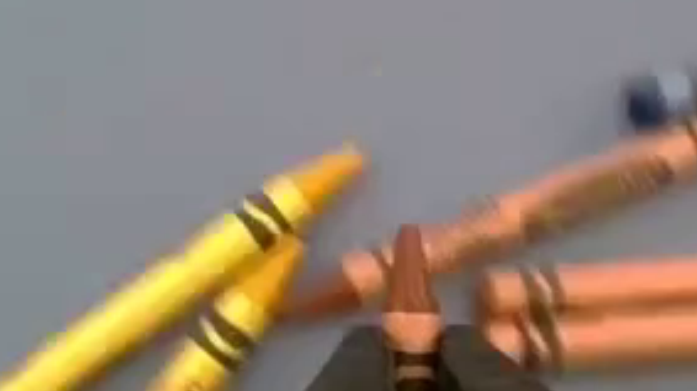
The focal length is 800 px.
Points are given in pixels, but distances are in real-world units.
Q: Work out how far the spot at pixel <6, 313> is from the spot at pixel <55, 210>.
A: 2.1 centimetres
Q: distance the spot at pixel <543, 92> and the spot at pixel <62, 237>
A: 9.3 centimetres
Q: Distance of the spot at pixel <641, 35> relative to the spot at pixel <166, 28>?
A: 9.2 centimetres
